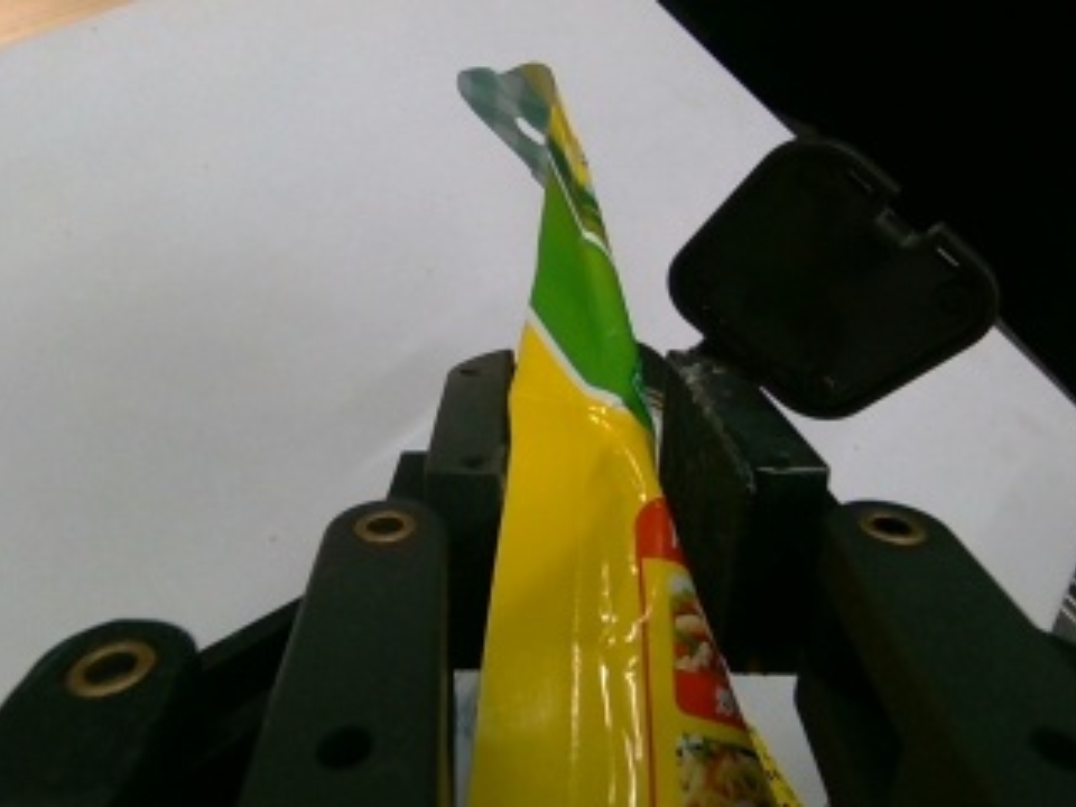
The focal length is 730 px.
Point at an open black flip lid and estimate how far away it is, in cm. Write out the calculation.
Location: (832, 280)
Edges: (730, 203), (925, 368)
Apparent size = √((925 - 730)² + (368 - 203)²) = 255 px
True size ≈ 7.0 cm
Distance from the camera = focal length · true size / apparent size = 730 · 7.0 / 255 = 20.0 cm
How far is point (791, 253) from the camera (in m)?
0.202
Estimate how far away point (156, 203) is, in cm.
29.0
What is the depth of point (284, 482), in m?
0.265
